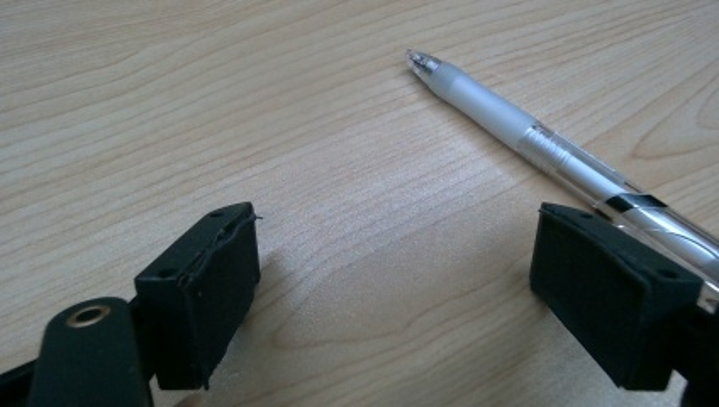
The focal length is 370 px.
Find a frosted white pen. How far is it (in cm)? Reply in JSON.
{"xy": [638, 212], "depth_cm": 10.5}
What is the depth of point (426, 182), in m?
0.12
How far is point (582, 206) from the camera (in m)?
0.12
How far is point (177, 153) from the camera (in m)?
0.12
